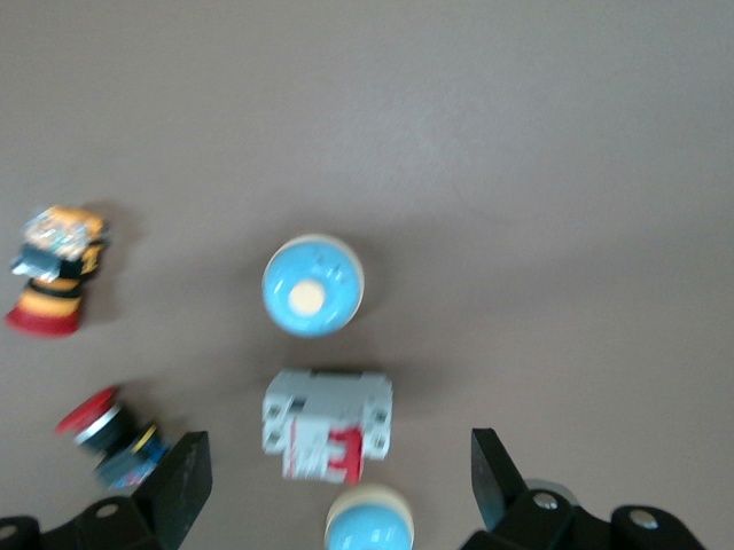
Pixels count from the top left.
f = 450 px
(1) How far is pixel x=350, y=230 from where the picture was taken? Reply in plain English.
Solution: The range from the camera to pixel x=350, y=230 is 11.4 in.
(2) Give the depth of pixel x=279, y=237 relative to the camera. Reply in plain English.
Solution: From where the picture was taken, pixel x=279, y=237 is about 11.4 in away.
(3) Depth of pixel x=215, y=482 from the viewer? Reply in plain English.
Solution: Relative to the camera, pixel x=215, y=482 sits at a depth of 12.6 in.
